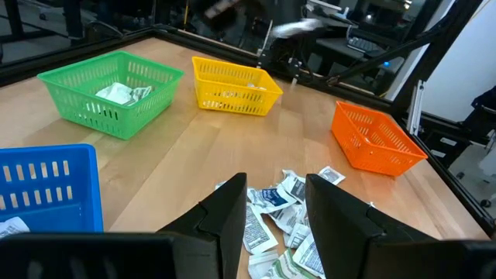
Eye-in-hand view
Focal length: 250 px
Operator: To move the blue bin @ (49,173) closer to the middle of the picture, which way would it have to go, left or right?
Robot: right
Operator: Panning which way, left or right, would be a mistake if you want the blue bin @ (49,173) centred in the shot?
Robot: right
